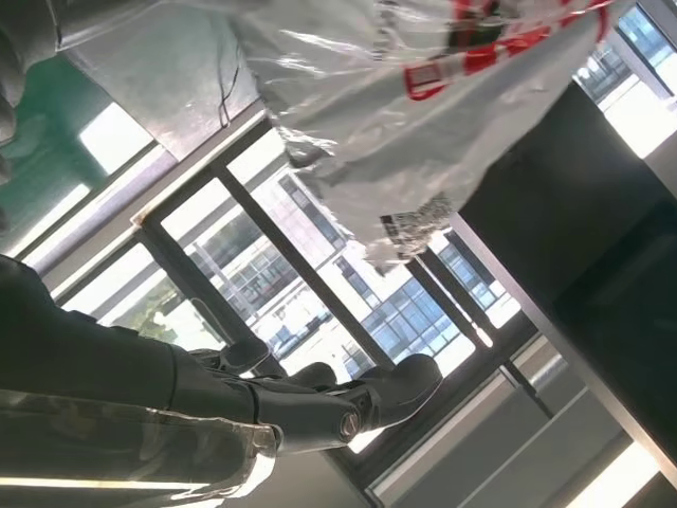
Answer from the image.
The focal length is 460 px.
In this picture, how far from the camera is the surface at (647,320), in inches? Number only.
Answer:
14.9
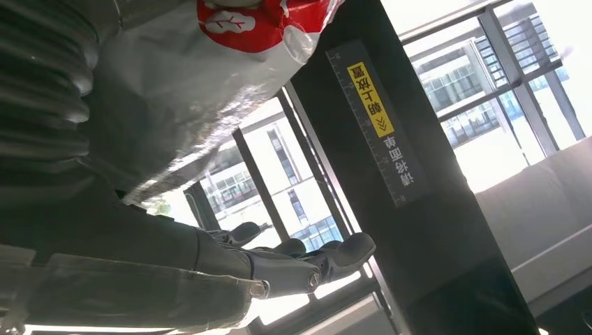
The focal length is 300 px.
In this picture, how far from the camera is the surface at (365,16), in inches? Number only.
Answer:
14.5
